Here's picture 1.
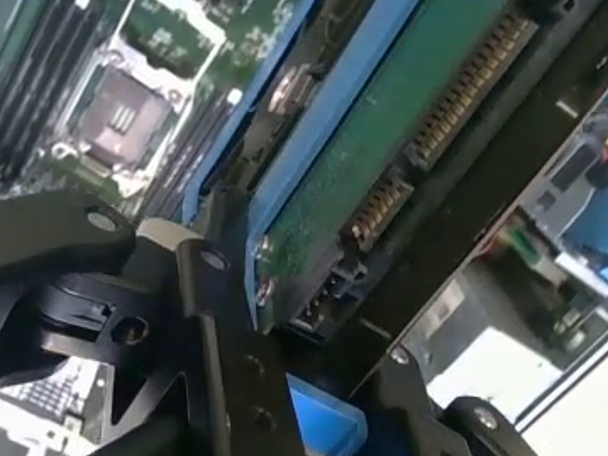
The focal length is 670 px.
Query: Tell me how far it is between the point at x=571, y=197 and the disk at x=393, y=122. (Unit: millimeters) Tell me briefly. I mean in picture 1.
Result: It comes to 316 mm.
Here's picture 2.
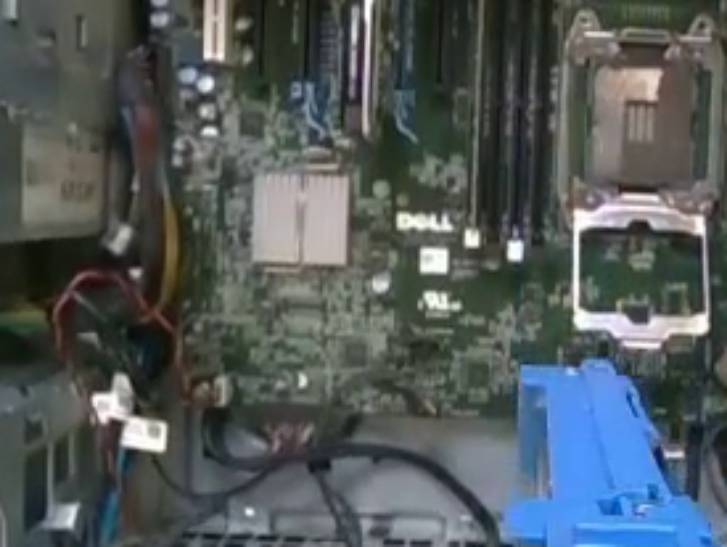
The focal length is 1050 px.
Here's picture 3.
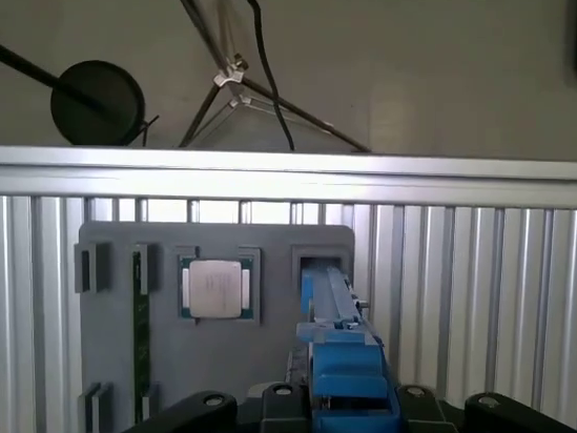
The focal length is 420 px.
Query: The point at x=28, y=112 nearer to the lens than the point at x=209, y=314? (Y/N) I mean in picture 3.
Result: N
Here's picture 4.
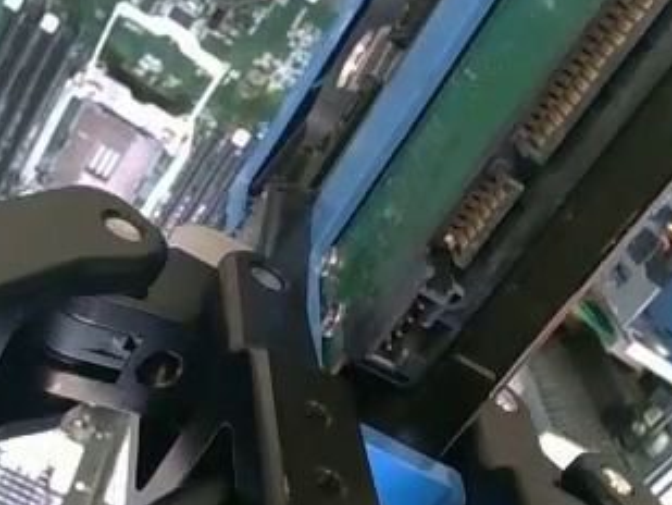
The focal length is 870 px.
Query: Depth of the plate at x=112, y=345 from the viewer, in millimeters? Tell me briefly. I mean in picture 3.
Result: Roughly 305 mm from the viewpoint.
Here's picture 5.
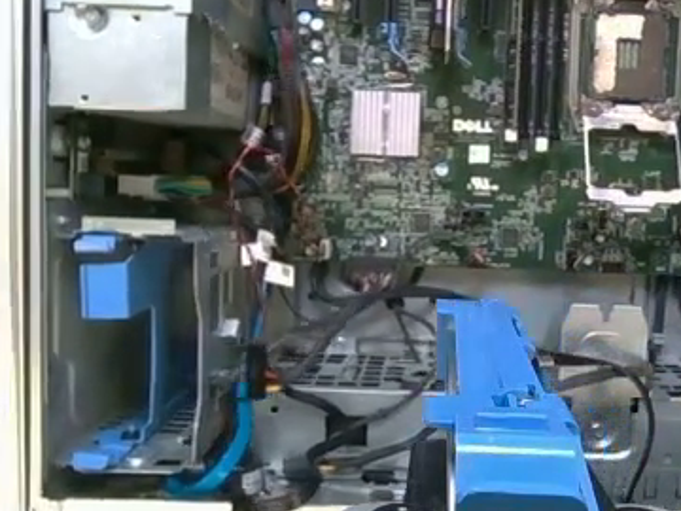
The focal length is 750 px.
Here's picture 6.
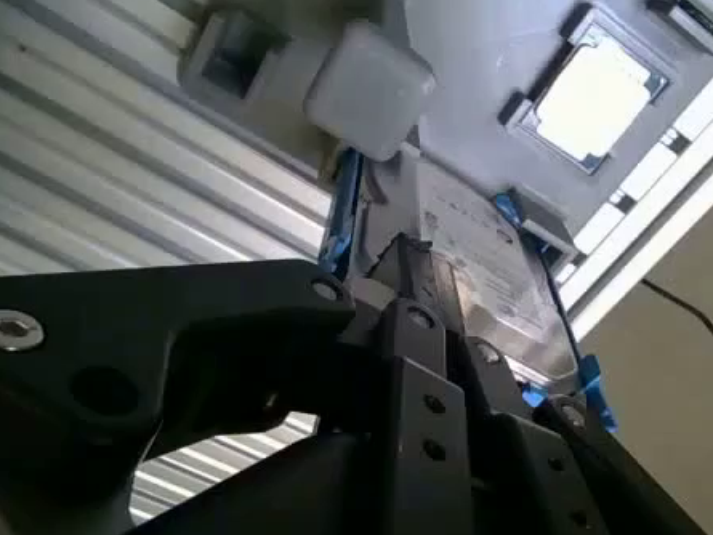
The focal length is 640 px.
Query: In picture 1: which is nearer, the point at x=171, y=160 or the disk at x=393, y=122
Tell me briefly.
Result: The disk at x=393, y=122.
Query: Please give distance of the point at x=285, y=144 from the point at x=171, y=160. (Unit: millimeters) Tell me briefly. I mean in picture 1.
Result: The distance is about 364 mm.
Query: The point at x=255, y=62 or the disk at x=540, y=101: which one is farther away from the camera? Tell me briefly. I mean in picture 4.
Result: The point at x=255, y=62.
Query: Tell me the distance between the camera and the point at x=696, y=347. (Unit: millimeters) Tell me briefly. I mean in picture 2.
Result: It's 493 mm away.
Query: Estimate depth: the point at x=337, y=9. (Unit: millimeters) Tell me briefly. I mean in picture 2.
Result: It's about 503 mm away.
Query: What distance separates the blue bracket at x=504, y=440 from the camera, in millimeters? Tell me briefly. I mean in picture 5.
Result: Around 122 mm.
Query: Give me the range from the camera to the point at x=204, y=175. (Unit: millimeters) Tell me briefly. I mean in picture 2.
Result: It's 515 mm away.
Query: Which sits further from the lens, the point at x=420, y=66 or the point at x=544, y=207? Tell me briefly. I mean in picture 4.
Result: That's the point at x=420, y=66.
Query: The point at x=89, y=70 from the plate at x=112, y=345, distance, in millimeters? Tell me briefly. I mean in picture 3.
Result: I'd say 939 mm.
